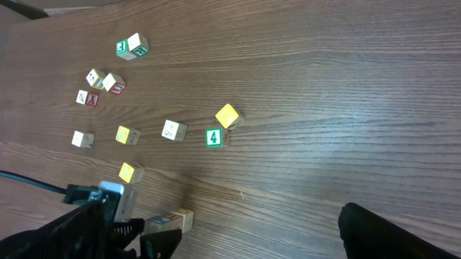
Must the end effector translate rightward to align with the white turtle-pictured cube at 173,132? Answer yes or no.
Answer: No
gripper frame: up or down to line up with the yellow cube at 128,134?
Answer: It's down in the gripper's frame.
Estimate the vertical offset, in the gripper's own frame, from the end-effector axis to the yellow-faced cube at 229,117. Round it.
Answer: Move 7 centimetres down.
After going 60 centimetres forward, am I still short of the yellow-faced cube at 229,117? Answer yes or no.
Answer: No
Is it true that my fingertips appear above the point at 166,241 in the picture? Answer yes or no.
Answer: Yes.
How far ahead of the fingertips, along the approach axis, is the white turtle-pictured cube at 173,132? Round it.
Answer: About 30 centimetres along the axis.
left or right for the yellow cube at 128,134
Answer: That's left.
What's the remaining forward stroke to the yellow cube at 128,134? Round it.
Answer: The yellow cube at 128,134 is 33 centimetres ahead.
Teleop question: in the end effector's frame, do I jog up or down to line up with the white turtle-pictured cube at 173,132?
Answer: Move the gripper down.
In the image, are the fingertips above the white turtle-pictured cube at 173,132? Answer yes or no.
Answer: No.
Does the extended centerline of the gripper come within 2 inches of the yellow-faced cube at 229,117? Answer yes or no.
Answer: No
